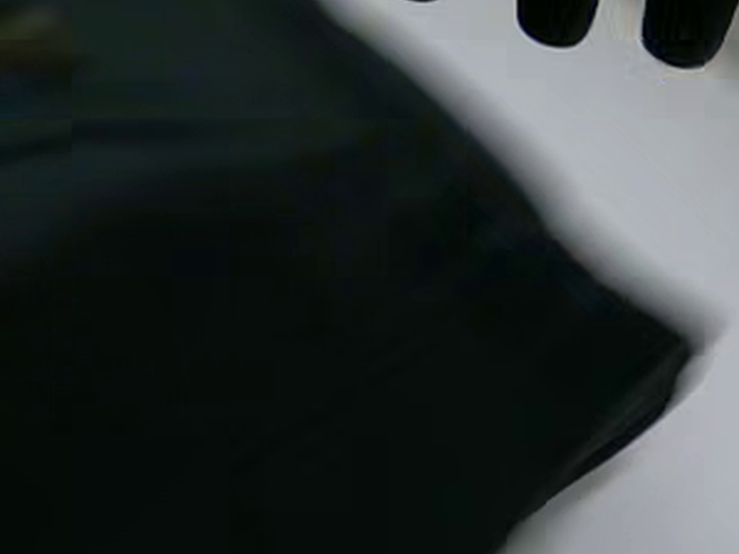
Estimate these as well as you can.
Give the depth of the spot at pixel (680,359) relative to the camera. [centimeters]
Approximately 30.4 centimeters.
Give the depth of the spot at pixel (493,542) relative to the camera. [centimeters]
Approximately 20.4 centimeters.
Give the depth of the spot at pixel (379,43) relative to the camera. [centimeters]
Approximately 37.4 centimeters.
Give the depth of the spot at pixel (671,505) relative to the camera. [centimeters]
Approximately 24.7 centimeters.
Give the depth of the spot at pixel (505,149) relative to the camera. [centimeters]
Approximately 35.8 centimeters.
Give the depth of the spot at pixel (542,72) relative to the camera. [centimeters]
Approximately 44.0 centimeters.
